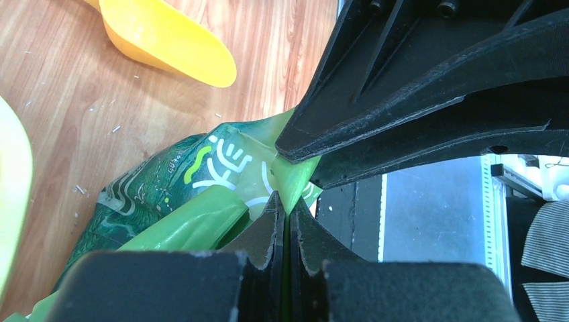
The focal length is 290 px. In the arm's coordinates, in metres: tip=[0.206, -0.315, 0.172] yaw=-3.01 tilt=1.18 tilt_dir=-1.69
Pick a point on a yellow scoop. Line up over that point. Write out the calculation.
Yellow scoop: pixel (155, 35)
Where the gripper would land: (199, 210)
Offset right in the picture ≈ -0.061 m
Offset up in the picture ≈ 0.156 m
Picture right, in the arm's axes = (cos(yaw), sin(yaw)) = (cos(-3.01), sin(-3.01)) = (-0.991, -0.131)
Picture up, in the arm's axes = (-sin(yaw), cos(yaw)) = (0.131, -0.991)
Move = offset right × picture right + offset up × picture up = -0.061 × (-0.991, -0.131) + 0.156 × (0.131, -0.991) = (0.081, -0.147) m
Target = tip + move = (0.206, -0.315) + (0.081, -0.147) = (0.287, -0.462) m
Length of the move = √(0.081² + (-0.147)²) = 0.168 m
Lined up already (within 0.02 m)? 0.168 ≥ 0.02, so no
